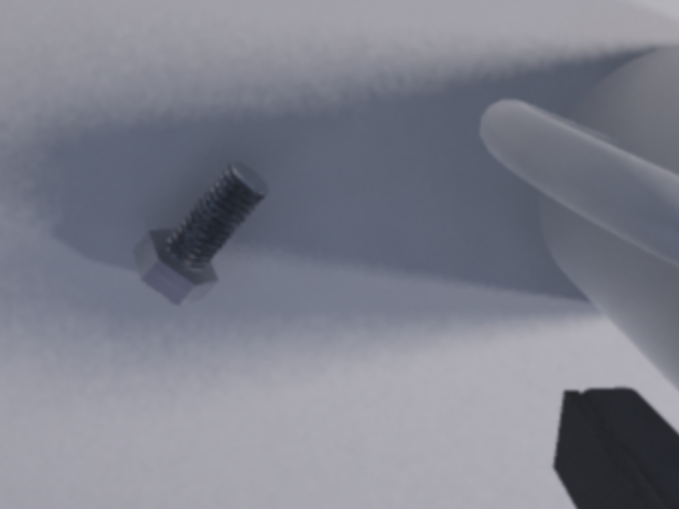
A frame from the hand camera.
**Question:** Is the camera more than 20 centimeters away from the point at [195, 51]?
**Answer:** No.

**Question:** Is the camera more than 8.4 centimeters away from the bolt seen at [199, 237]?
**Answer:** Yes.

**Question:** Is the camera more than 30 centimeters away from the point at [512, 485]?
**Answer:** No.

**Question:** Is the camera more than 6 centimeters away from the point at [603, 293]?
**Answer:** Yes.

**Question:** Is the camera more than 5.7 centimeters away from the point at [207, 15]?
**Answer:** Yes.

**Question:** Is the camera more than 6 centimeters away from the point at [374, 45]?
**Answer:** Yes.

